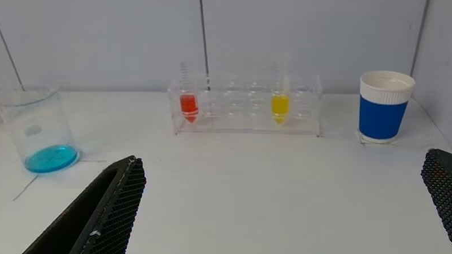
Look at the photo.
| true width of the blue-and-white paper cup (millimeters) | 63 |
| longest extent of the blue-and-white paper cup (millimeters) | 111 |
